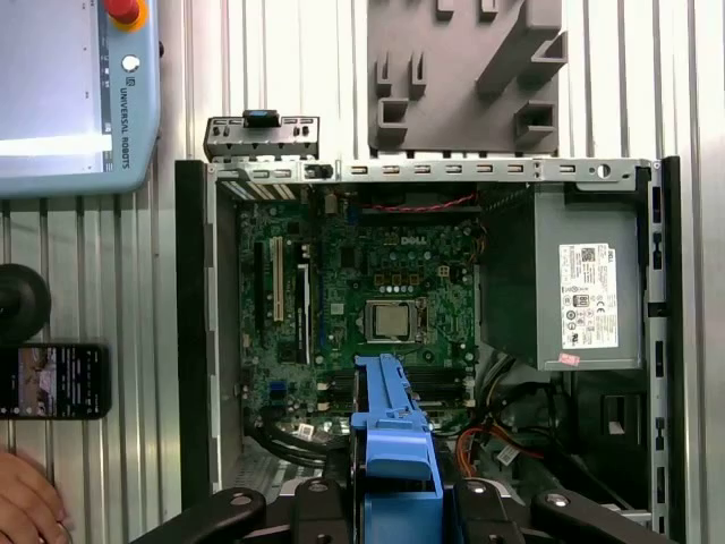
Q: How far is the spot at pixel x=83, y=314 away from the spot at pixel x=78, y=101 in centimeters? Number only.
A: 21.9
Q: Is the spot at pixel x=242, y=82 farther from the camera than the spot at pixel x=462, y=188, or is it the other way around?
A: spot at pixel x=242, y=82
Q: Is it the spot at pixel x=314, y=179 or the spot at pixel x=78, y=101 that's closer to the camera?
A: spot at pixel x=314, y=179
